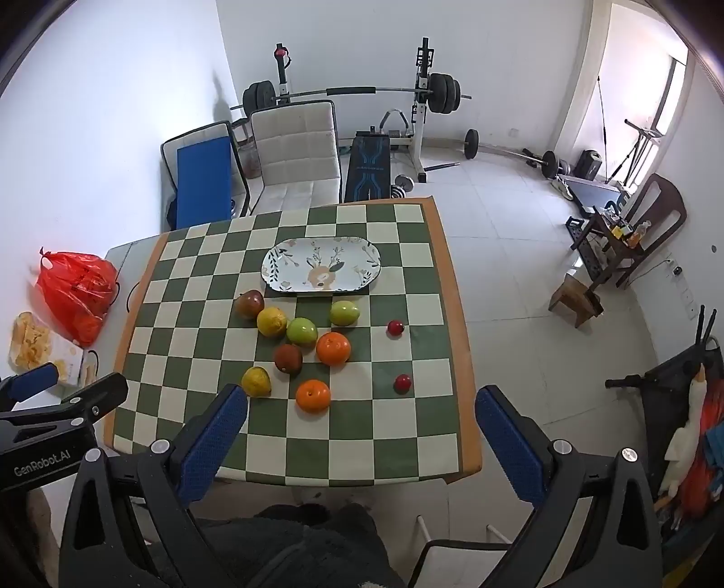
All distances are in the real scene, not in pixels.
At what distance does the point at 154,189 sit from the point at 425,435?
148.1cm

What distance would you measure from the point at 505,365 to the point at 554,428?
0.44 meters

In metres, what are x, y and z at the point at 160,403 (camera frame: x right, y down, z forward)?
(-0.444, 0.215, 0.480)

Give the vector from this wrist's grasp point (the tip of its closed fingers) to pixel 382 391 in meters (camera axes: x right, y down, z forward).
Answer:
(0.042, 0.118, 0.371)

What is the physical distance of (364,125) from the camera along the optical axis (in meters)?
2.01

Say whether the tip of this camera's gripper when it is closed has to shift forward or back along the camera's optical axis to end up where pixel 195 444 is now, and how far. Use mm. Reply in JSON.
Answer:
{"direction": "back", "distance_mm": 53}

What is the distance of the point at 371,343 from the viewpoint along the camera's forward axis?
54.6cm

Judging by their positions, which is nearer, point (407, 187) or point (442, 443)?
point (442, 443)

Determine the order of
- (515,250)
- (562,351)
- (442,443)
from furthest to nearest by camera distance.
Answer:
(515,250), (562,351), (442,443)

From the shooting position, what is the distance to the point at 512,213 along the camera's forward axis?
69.60 inches

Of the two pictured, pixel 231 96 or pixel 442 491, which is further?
pixel 231 96

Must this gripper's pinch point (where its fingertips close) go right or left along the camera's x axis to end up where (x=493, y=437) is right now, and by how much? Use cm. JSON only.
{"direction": "right", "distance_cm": 5.3}

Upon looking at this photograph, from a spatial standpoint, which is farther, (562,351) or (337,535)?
(562,351)

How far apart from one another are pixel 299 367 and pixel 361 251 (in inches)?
11.96

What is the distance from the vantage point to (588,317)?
1.19m

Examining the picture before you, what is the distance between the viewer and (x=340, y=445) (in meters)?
0.45

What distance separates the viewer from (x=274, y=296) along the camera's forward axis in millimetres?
608

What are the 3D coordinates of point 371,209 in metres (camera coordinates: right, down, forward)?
(0.032, -0.271, 0.737)

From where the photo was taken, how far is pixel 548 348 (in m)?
1.25

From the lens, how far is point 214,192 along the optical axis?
3.529 feet

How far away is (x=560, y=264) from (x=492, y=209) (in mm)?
637

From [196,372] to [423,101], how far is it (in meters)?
2.11

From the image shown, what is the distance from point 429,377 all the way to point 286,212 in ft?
1.89

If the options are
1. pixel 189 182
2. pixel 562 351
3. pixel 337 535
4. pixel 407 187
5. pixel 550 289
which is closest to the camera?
pixel 337 535

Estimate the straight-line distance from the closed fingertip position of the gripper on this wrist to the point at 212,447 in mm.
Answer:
73

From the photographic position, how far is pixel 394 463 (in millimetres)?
432

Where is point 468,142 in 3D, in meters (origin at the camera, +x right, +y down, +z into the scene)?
(0.964, -1.460, 2.019)
